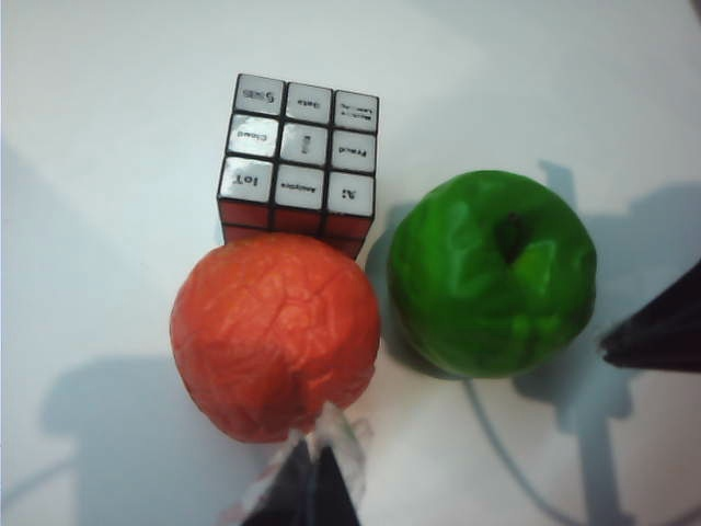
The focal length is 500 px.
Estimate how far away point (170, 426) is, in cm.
19.5
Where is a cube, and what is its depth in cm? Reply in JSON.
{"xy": [300, 152], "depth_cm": 18.5}
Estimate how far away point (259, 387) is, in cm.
14.5
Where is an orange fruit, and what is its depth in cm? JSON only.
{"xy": [276, 317], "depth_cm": 14.7}
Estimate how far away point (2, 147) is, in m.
0.22
